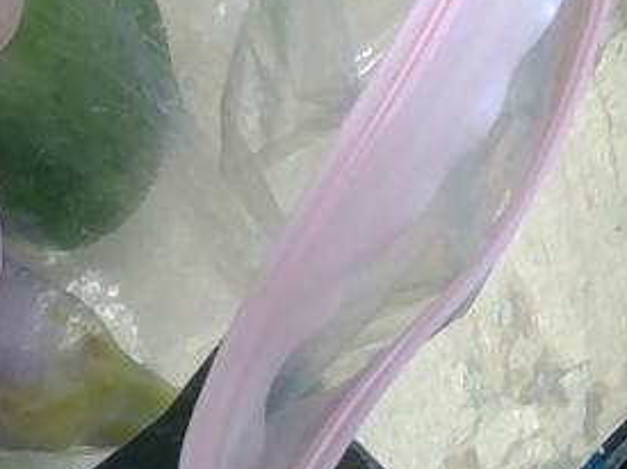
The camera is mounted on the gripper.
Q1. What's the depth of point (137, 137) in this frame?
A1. Its depth is about 14.6 centimeters.

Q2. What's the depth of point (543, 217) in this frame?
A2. Its depth is about 28.2 centimeters.

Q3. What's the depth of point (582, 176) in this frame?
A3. Its depth is about 29.2 centimeters.

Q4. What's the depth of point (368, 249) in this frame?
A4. Its depth is about 8.0 centimeters.

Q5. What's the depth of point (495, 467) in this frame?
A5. Its depth is about 26.6 centimeters.

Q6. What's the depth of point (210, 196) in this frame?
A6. Its depth is about 17.3 centimeters.

